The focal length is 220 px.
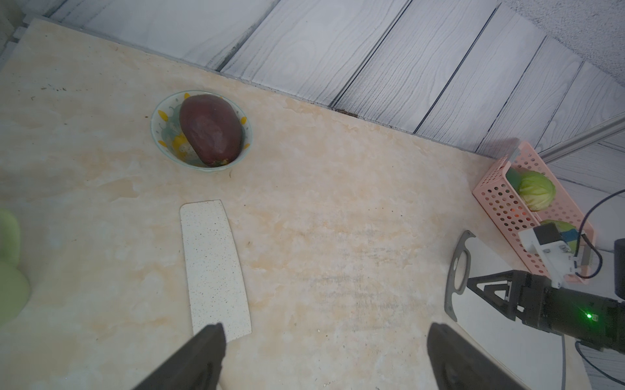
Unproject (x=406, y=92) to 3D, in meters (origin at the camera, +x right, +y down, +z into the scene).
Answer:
(0.187, -0.219, 0.463)

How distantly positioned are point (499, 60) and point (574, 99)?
0.908ft

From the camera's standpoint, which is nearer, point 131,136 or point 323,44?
point 131,136

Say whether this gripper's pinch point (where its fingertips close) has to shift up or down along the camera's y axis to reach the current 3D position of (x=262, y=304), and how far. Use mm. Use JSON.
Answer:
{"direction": "down", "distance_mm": 80}

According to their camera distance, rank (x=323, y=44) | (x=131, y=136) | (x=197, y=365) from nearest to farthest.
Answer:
1. (x=197, y=365)
2. (x=131, y=136)
3. (x=323, y=44)

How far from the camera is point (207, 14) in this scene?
0.323 m

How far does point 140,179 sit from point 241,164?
0.132m

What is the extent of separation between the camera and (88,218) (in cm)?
25.6

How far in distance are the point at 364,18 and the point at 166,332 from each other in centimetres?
48.8

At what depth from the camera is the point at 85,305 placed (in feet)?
0.762

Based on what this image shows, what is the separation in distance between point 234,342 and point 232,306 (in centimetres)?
3.9

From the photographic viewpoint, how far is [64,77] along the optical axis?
293 millimetres

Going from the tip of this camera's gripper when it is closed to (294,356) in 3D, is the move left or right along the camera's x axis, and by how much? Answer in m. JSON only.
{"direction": "left", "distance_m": 0.032}

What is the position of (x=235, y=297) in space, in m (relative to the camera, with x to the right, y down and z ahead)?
(-0.108, 0.117, 0.287)

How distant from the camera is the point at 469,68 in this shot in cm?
43.8

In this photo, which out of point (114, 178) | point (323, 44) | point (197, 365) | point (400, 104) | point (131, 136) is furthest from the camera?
point (400, 104)

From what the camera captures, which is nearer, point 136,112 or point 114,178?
point 114,178

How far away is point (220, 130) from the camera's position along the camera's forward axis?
279 millimetres

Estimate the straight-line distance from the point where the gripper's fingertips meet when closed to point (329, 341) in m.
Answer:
0.259

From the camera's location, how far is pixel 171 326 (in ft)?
0.833

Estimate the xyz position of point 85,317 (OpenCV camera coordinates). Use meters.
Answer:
(-0.246, 0.113, 0.230)

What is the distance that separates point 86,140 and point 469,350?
1.385ft

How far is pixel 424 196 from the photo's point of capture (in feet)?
1.594

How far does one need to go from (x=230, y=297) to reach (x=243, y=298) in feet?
0.056

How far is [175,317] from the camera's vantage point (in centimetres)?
25.8

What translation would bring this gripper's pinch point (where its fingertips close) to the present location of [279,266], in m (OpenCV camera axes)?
(-0.057, 0.039, 0.225)

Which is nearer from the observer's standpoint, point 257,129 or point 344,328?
point 344,328
